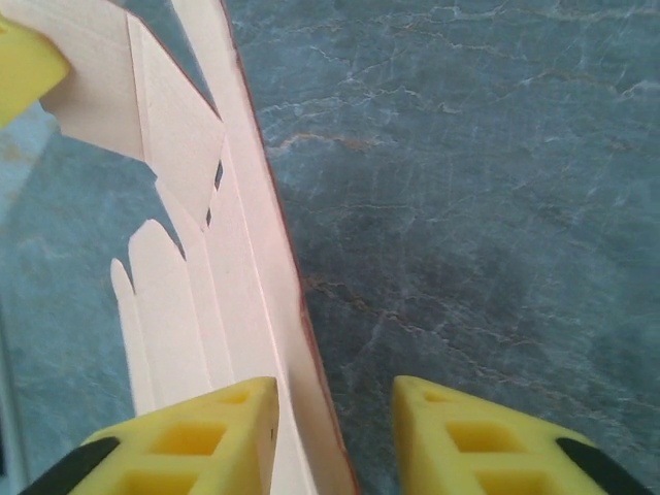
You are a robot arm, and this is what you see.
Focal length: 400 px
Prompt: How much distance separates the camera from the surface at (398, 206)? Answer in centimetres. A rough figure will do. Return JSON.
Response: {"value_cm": 25}

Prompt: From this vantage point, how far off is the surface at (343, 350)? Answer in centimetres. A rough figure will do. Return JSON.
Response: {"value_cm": 24}

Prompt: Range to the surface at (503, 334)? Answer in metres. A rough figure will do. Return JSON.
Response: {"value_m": 0.20}

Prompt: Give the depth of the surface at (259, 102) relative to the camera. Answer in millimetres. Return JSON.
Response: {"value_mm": 344}

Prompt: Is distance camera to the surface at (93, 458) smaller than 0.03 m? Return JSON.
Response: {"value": false}

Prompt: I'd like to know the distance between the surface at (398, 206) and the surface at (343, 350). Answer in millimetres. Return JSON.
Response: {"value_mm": 93}

